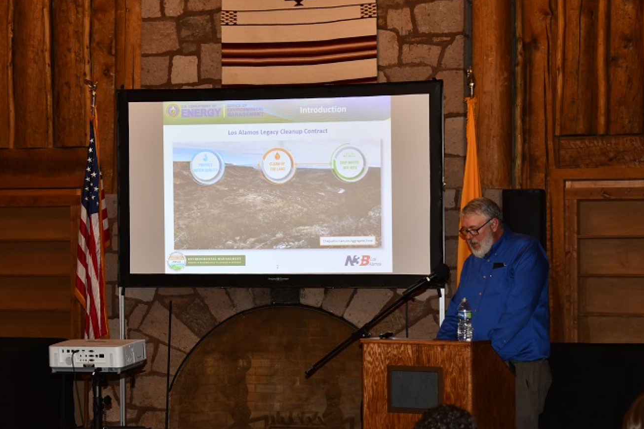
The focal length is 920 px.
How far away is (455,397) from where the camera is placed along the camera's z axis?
398 cm

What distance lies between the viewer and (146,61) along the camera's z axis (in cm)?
723

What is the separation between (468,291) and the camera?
5081 millimetres

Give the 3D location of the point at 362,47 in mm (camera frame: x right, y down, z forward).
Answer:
(304, -1246, 6884)

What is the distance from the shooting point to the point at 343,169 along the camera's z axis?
6.62 metres

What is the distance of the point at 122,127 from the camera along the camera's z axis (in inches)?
271

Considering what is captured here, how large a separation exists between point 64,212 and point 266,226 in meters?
1.90

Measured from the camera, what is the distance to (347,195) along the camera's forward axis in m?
6.63

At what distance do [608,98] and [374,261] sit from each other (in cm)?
206

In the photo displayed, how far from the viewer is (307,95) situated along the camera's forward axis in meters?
6.67

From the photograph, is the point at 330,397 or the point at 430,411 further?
the point at 330,397

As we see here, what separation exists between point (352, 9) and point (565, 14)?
1554 mm

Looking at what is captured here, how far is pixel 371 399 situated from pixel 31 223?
14.4 ft

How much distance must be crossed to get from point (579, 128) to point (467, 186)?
969 mm

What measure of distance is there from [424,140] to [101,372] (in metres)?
2.70

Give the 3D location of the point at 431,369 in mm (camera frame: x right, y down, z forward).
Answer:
(480, 683, 4051)

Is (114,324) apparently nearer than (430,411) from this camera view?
No

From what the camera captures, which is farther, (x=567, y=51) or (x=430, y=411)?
(x=567, y=51)

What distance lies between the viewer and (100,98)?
23.7 ft

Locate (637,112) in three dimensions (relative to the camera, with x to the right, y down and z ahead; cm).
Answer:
(226, -73, 659)

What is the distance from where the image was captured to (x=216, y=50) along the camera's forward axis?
714 cm
